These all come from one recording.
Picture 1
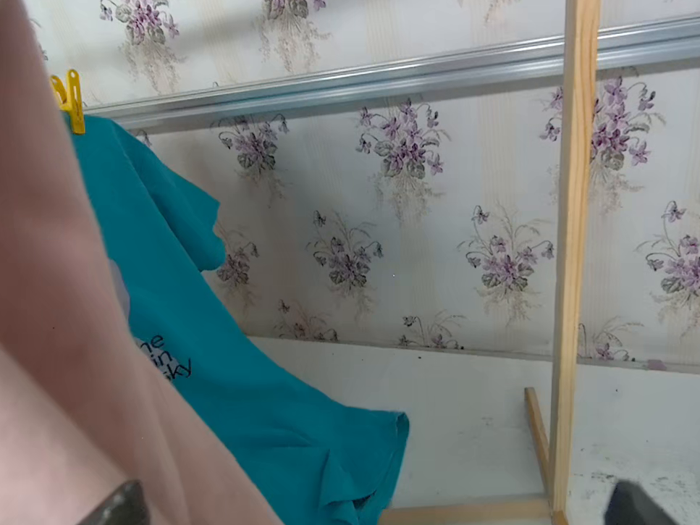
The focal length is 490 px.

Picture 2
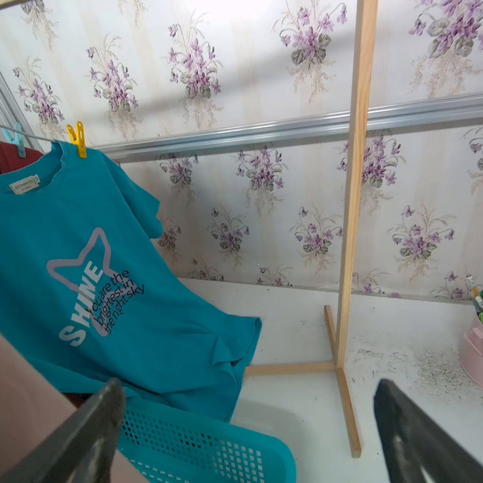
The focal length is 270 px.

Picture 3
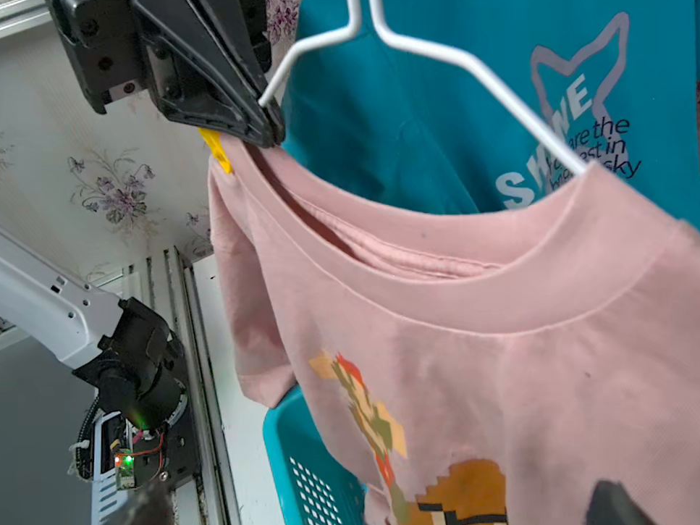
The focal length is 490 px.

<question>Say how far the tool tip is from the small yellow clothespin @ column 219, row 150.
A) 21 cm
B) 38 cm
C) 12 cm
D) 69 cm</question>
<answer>A</answer>
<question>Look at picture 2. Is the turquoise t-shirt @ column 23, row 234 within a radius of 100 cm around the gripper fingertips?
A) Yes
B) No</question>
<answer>A</answer>
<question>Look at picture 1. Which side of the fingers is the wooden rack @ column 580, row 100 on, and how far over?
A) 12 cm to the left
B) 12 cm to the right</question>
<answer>B</answer>
